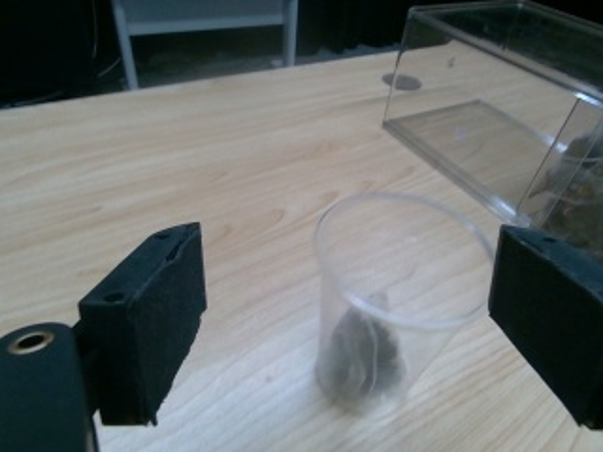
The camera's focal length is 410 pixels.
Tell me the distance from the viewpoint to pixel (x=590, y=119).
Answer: 24.4 cm
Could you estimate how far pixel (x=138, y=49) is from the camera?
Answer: 187.8 cm
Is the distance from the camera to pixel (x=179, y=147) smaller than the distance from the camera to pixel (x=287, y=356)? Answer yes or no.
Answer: no
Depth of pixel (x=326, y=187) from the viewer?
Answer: 33.4 cm
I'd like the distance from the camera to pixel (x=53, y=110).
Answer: 38.4 cm
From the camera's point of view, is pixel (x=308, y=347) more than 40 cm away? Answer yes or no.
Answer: no
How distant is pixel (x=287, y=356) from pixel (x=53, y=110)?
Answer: 33.3 cm
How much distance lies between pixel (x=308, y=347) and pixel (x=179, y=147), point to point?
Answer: 21.8 cm
